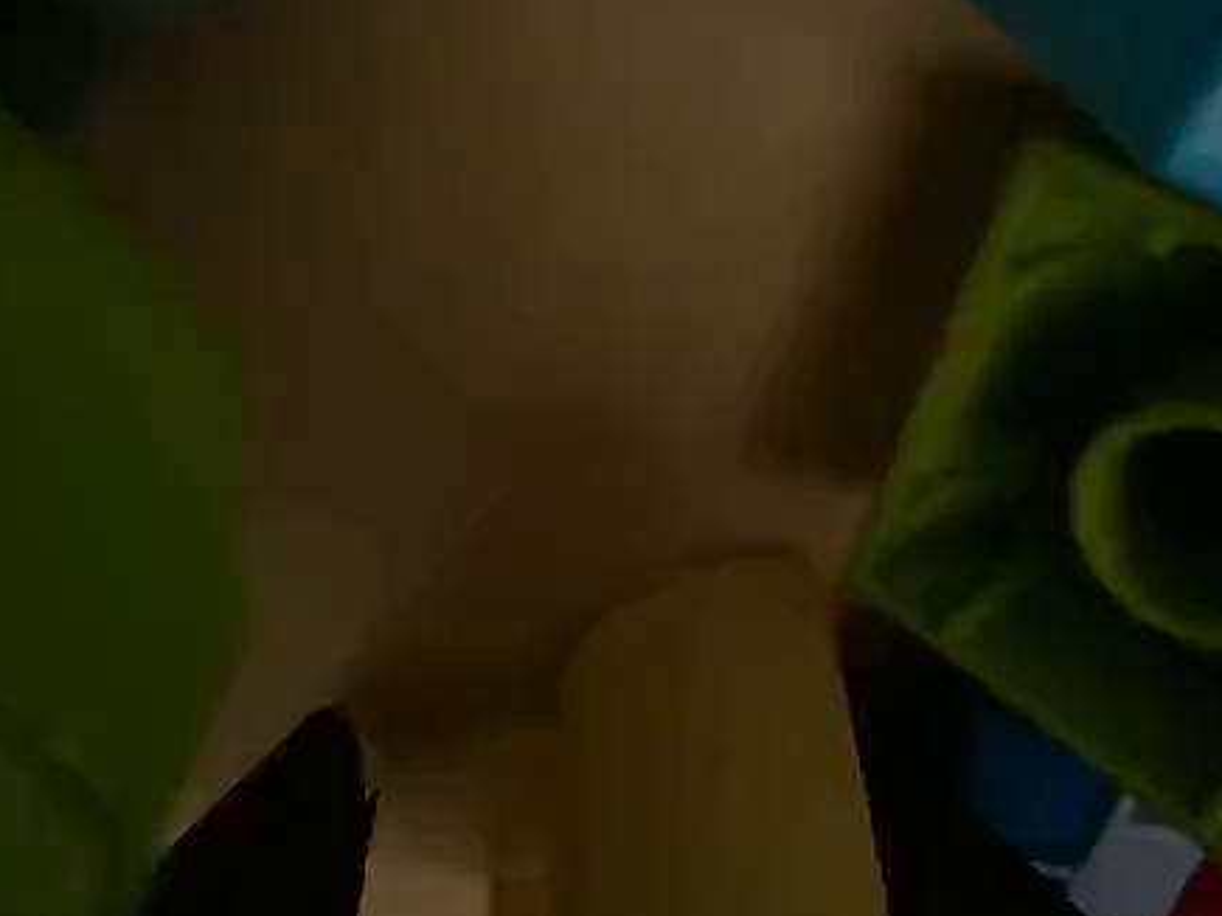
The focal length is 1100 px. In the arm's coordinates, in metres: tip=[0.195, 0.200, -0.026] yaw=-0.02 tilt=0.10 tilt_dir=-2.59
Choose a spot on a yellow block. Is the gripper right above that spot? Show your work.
Yellow block: pixel (723, 805)
Where the gripper would land: (586, 759)
Offset right in the image ≈ 0.010 m
Offset up in the image ≈ 0.020 m, after correcting for the viewing angle (in raw pixels, the point is below the landing spot)
Image right, in the arm's axes = (cos(yaw), sin(yaw)) = (cos(-0.02), sin(-0.02)) = (1.000, -0.020)
Image up, in the arm's axes = (-sin(yaw), cos(yaw)) = (0.020, 1.000)
Move = offset right × image right + offset up × image up = 0.010 × (1.000, -0.020) + 0.020 × (0.020, 1.000) = (0.010, 0.020) m
New position = tip + move = (0.195, 0.200) + (0.010, 0.020) = (0.205, 0.220) m
Distance to move = √(0.010² + 0.020²) = 0.022 m
Lined up (within 0.02 m)? 0.022 ≥ 0.02, so no
